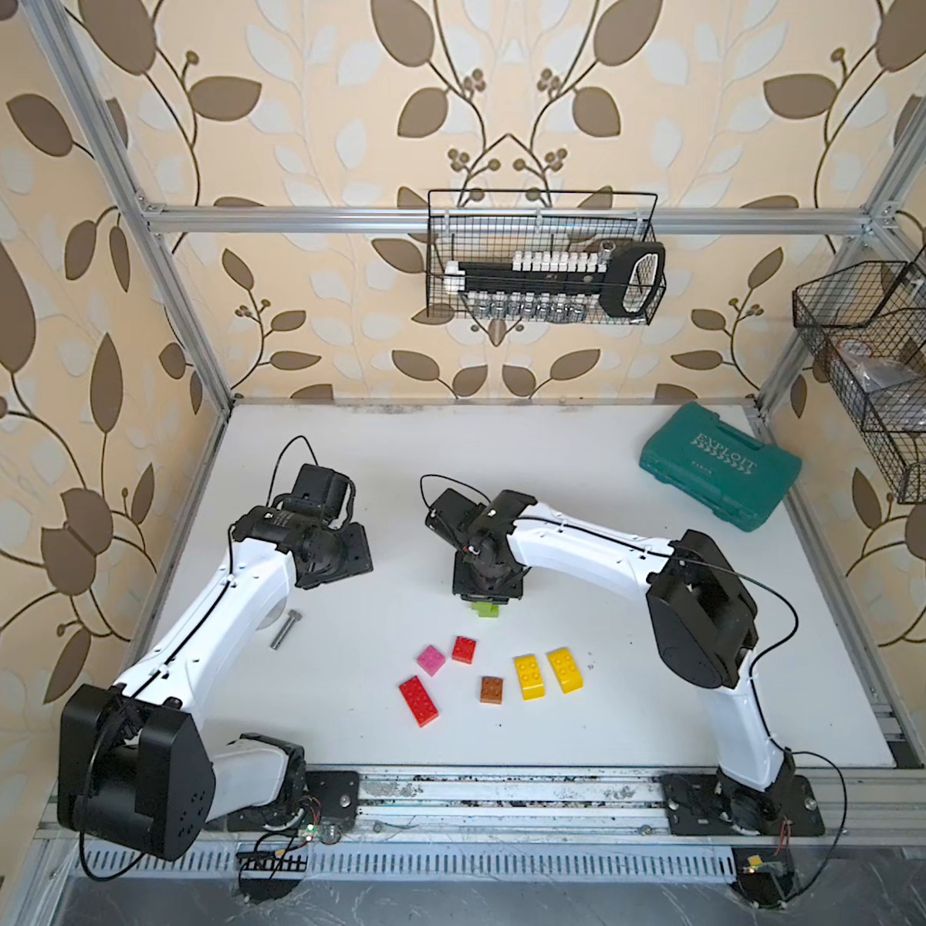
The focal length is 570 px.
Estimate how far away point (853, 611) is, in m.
0.976
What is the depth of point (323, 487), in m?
0.655
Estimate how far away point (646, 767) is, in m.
0.787
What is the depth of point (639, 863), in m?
0.719
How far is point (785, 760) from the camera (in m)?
0.648
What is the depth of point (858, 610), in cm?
98.4
